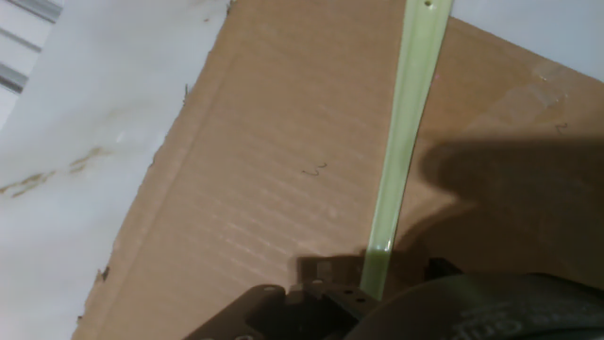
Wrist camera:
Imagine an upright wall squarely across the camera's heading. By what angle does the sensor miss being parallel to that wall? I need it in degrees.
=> 83
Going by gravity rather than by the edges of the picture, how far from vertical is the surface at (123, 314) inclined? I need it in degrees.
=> 89
